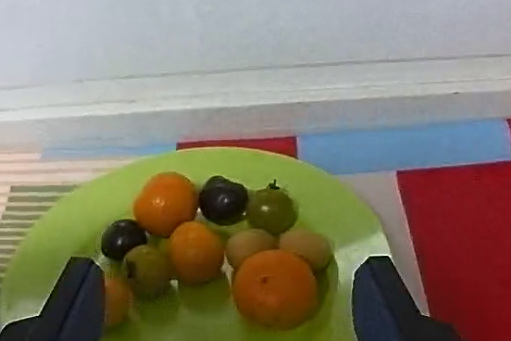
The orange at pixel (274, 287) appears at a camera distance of 27 cm.
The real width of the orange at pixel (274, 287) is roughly 4 cm.
